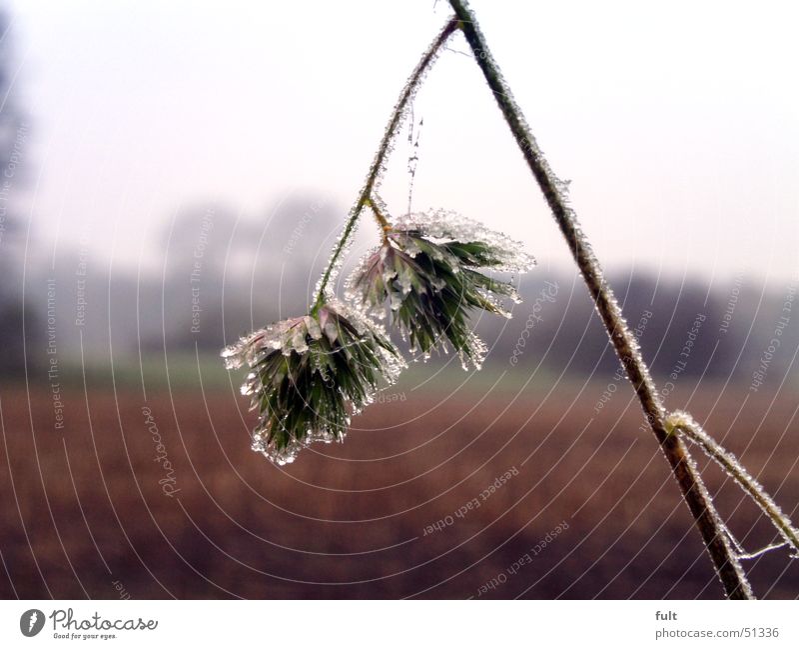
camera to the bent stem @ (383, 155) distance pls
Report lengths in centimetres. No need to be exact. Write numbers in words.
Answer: Seven centimetres
